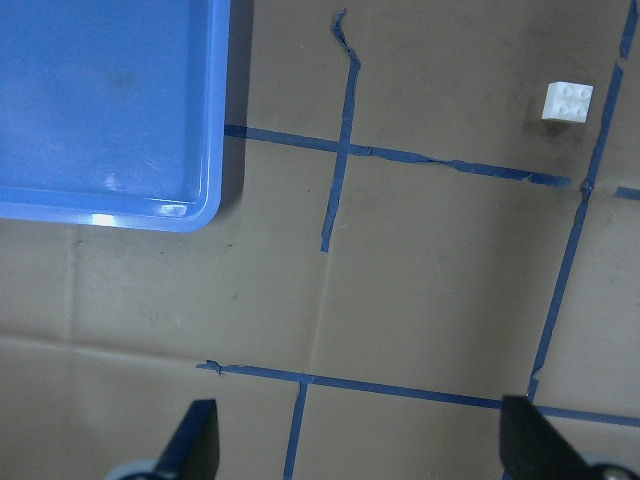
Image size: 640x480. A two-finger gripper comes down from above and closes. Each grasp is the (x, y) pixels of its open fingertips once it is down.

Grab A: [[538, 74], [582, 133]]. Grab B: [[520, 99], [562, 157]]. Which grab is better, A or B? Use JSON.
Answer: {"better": "A", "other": "slips"}

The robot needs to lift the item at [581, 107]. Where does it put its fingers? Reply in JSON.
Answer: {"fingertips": [[533, 98], [590, 108]]}

